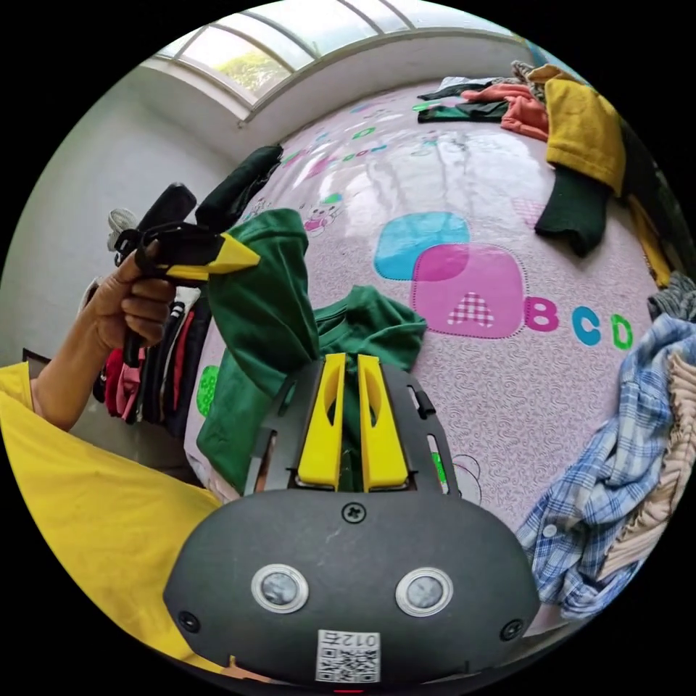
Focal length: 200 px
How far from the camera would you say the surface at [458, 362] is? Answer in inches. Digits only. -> 8.0
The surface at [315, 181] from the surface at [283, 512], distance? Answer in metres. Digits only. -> 0.735
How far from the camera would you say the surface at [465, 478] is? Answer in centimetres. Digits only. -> 16.7
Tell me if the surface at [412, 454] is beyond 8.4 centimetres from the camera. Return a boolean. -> false
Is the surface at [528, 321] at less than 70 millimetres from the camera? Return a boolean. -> false
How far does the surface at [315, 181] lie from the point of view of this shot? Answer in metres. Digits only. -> 0.490
